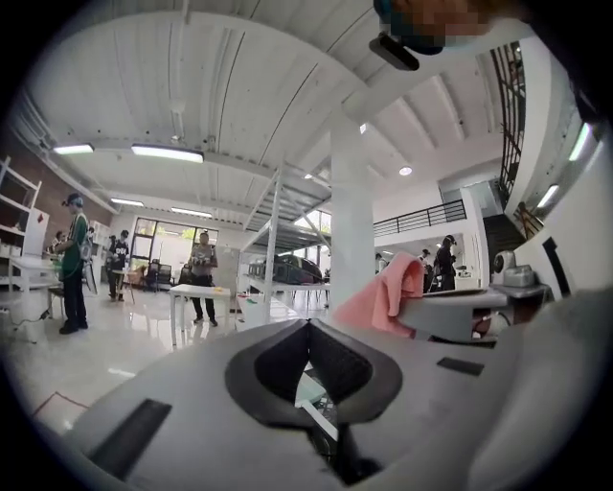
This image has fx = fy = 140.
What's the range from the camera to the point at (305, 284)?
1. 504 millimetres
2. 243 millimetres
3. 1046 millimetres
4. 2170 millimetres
3. 1046 millimetres
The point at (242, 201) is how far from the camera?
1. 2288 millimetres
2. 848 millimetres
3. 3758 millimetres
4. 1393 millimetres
3. 3758 millimetres
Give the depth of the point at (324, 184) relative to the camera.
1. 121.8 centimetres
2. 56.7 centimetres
1. 121.8 centimetres
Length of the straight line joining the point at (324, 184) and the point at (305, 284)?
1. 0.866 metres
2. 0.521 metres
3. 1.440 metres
1. 0.866 metres
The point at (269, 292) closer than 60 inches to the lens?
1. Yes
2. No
1. Yes
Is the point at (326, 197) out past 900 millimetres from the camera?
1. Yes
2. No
1. Yes
